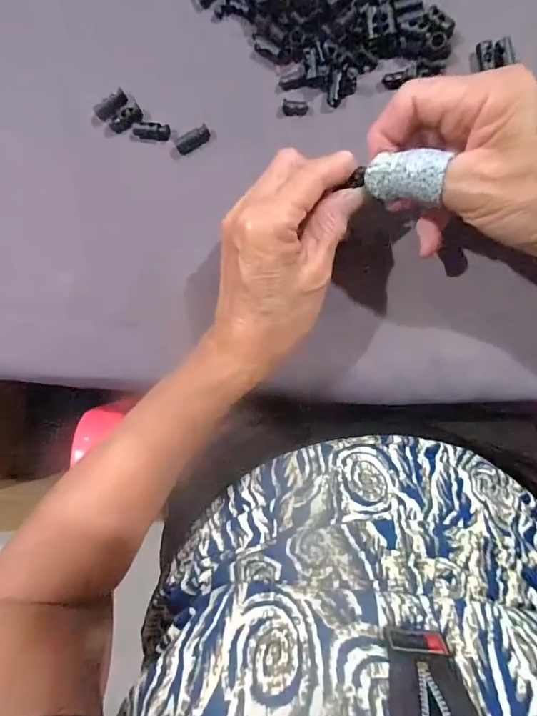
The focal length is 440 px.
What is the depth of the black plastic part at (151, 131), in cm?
29.8
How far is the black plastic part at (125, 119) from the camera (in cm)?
29.9
